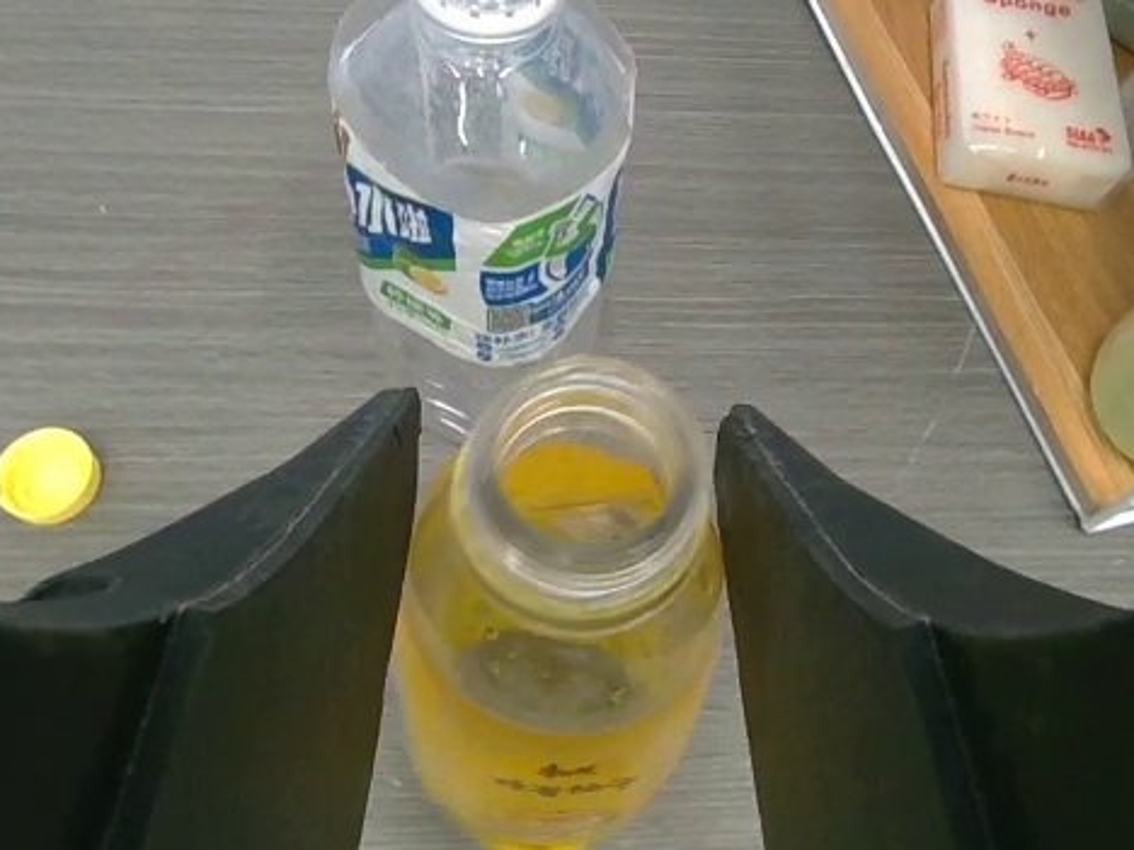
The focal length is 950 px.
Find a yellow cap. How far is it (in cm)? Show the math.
Pixel: (47, 478)
Endpoints: (12, 512), (83, 440)
Apparent span = sqrt((83 - 12)^2 + (512 - 440)^2) = 101 px
True span: about 3.1 cm
Distance from the camera = focal length * true span / apparent span = 950 * 3.1 / 101 = 29.2 cm
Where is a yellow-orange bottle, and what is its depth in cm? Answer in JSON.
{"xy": [563, 587], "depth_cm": 12.3}
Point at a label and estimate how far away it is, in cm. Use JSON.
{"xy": [493, 291], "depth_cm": 22.9}
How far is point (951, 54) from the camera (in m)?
0.402
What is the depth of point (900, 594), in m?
0.074
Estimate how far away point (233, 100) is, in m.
0.405
